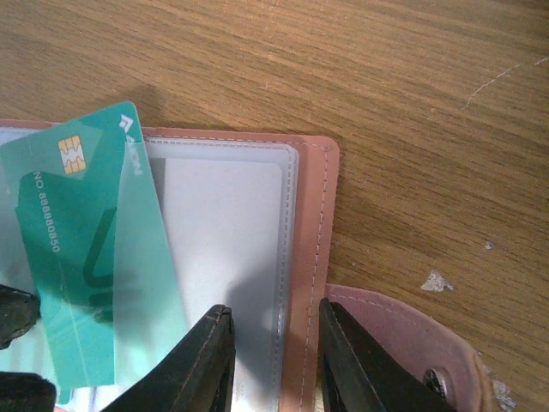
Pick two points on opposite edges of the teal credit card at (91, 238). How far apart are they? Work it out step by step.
Actual size ≈ 8.5 cm
Edges: (67, 123), (123, 384)
Apparent size = sqrt((123 - 67)^2 + (384 - 123)^2) = 267 px
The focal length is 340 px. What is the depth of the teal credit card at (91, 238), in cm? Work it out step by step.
Distance = focal length * actual size / apparent size = 340 * 8.5 / 267 = 10.8 cm
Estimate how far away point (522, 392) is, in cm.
8.6
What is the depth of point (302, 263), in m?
0.10
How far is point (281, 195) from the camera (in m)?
0.09
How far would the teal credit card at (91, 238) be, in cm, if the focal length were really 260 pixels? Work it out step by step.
Distance = focal length * actual size / apparent size = 260 * 8.5 / 267 = 8.3 cm
